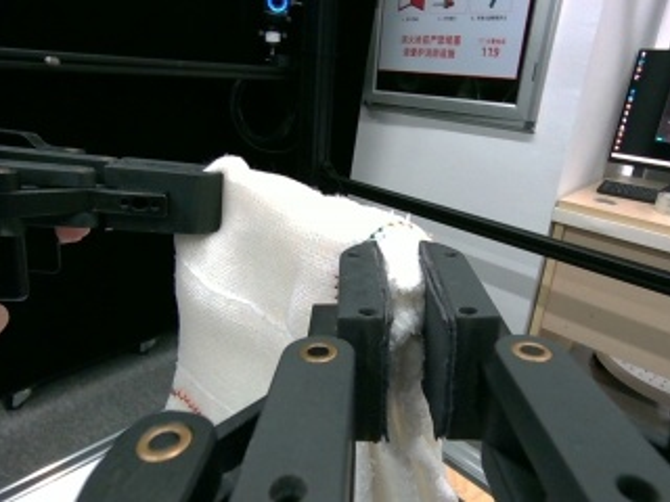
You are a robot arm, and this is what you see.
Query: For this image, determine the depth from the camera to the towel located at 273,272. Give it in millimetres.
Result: 165 millimetres, roughly.
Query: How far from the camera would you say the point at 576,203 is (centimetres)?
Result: It's 122.1 centimetres away.
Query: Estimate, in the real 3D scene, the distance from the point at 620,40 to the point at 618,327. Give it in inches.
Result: Estimated: 32.0 inches.
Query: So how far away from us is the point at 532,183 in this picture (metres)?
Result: It's roughly 1.271 metres from the lens.
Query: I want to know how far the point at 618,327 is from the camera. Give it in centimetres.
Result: It's roughly 123.7 centimetres from the lens.
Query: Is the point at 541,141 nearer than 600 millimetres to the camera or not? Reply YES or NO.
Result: NO
